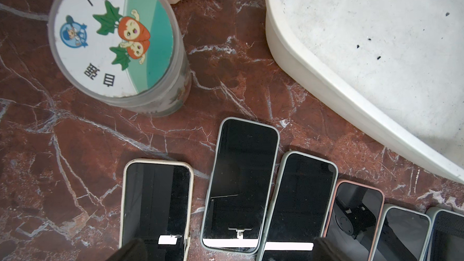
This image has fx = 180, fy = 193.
**Question:** How big is the sideways gap from the hand to the round lidded canister at column 114, row 46, and which way in m? Tell me briefly.
**Answer:** Roughly 0.076 meters to the left.

**Question:** What's the along-axis gap between the gripper tips and the round lidded canister at column 114, row 46 in m? Tell me briefly.
**Answer:** Still 0.072 meters.

**Question:** How much should the hand move up or down, in its own frame, to line up with the round lidded canister at column 114, row 46 in m? Answer in a sentence.
**Answer:** I'd say 0.092 meters up.

